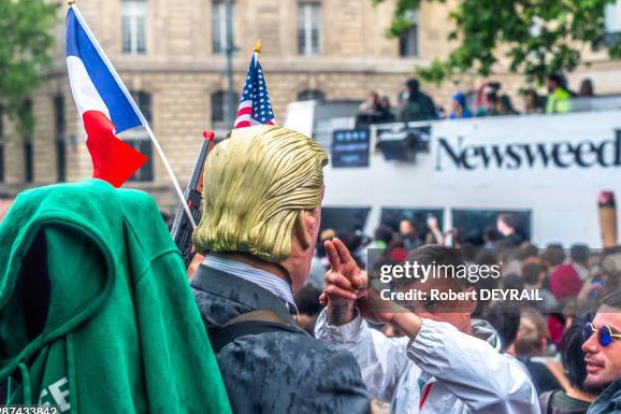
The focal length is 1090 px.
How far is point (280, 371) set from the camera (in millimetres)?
2213

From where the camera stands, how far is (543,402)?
4349 mm

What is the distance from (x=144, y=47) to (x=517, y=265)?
3800 centimetres

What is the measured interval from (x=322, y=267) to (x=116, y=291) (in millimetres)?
7929

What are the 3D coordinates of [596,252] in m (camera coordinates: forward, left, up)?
(4.48, -1.17, -0.19)

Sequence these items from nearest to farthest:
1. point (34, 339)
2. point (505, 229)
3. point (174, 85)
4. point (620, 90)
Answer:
point (34, 339)
point (505, 229)
point (620, 90)
point (174, 85)

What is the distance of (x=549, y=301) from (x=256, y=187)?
1.15 metres

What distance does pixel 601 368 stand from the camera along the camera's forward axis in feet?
10.8

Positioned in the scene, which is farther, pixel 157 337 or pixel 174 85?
pixel 174 85

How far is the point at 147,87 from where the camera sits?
3974 cm

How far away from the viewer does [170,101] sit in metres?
39.9

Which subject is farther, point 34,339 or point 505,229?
point 505,229

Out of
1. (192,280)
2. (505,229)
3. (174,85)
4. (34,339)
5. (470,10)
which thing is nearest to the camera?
(34,339)

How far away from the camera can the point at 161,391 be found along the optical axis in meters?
2.06

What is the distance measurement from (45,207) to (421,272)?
116 centimetres

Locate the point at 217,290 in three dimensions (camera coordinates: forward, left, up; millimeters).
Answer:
(2375, 202, -182)

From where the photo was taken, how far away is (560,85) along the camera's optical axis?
14.9 m

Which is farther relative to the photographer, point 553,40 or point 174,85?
point 174,85

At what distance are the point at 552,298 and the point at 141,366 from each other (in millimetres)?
1533

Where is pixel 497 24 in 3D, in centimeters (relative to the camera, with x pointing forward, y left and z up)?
(1723, -296, 288)

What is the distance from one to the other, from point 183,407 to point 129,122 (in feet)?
7.23

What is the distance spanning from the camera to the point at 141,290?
6.84ft

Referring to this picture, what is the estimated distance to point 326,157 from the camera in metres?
2.47
